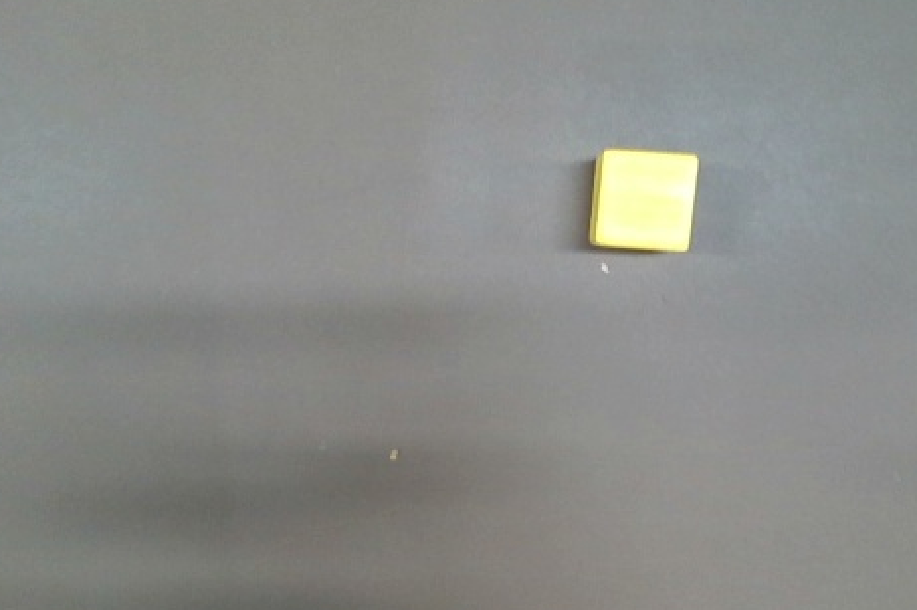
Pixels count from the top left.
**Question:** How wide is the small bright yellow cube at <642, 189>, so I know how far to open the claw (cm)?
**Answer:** Looks like 5.1 centimeters.

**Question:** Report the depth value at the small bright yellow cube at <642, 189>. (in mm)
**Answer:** Its depth is about 392 millimeters.

